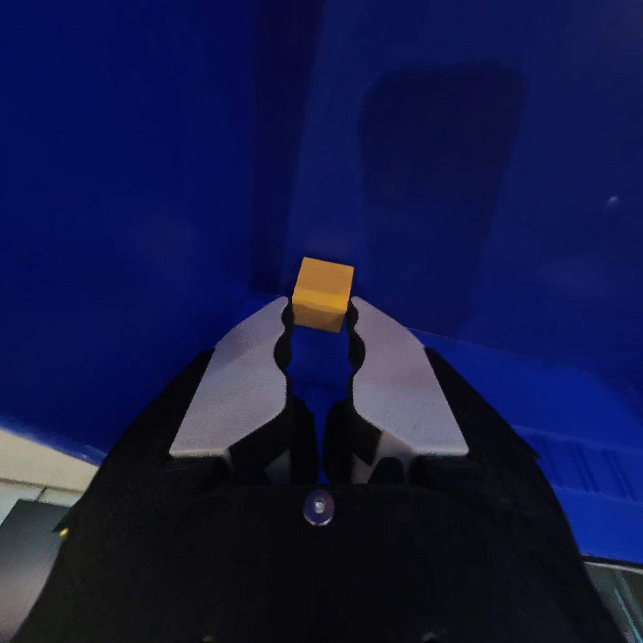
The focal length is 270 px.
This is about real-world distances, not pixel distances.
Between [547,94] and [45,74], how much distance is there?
0.380ft

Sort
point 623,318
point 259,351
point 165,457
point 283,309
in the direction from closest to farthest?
point 165,457
point 259,351
point 283,309
point 623,318

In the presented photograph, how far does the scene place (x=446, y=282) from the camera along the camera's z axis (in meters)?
0.139

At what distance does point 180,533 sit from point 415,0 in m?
0.129

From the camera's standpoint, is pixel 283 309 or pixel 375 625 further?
pixel 283 309

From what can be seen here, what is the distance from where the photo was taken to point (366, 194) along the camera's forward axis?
0.356 ft

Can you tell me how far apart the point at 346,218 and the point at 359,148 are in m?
0.027

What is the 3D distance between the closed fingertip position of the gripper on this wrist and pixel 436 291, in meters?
0.062

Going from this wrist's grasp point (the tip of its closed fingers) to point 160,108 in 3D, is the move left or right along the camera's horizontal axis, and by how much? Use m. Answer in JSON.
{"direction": "left", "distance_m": 0.031}

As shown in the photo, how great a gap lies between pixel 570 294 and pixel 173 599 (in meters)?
0.183

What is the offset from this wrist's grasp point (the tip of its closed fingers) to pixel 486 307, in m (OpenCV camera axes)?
(0.092, 0.002, 0.005)

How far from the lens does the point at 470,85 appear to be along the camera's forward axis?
79mm

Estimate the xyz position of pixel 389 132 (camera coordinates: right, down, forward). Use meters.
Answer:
(0.023, -0.064, 0.091)

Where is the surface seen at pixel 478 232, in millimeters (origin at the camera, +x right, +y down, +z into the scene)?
(67, -38, 115)

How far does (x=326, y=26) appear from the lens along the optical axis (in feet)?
0.241

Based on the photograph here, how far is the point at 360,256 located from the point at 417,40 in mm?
74

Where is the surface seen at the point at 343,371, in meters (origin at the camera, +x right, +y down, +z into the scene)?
(0.012, 0.027, 0.145)

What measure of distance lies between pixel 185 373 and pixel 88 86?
0.068 metres

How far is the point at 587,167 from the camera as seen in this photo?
0.301 ft

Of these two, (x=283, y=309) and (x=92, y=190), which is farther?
(x=283, y=309)

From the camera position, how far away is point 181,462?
0.199ft

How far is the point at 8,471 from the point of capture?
11.676 ft

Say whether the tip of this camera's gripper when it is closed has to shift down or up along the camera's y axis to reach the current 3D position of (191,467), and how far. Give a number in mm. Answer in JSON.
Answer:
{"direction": "down", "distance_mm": 42}

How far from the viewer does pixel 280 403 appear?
0.242 ft

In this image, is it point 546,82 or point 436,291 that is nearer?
point 546,82

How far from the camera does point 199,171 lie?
71 mm

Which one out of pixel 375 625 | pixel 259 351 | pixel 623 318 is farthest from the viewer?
pixel 623 318
